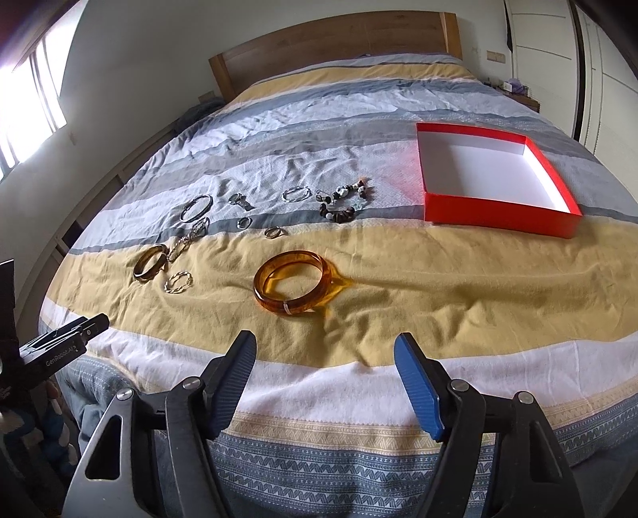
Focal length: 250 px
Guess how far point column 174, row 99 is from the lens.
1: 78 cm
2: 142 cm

2

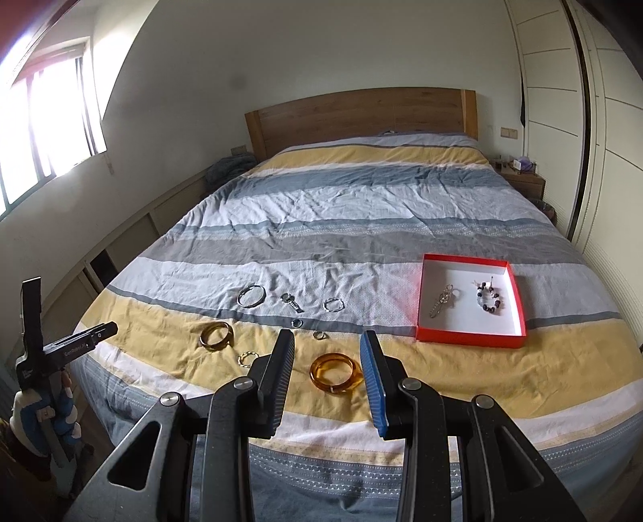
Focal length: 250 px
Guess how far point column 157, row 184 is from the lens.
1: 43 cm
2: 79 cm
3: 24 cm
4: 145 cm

4

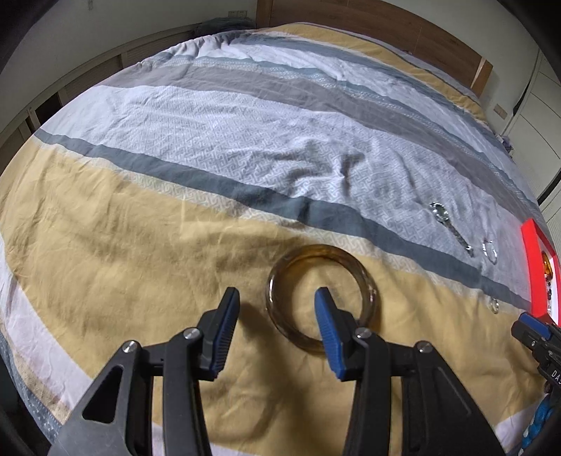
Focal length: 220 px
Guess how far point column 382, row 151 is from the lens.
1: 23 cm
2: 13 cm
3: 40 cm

1

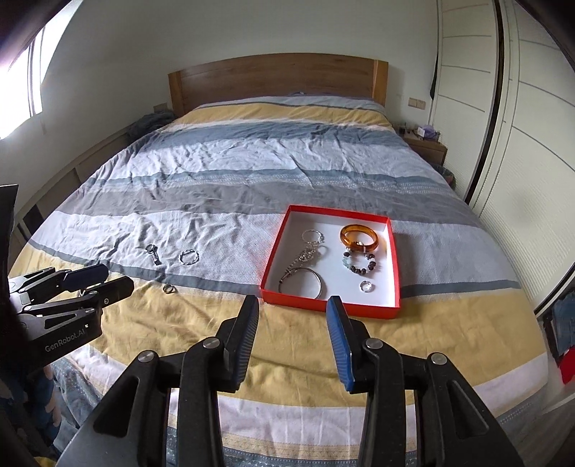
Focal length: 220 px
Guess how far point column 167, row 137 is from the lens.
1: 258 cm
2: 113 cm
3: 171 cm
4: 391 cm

2

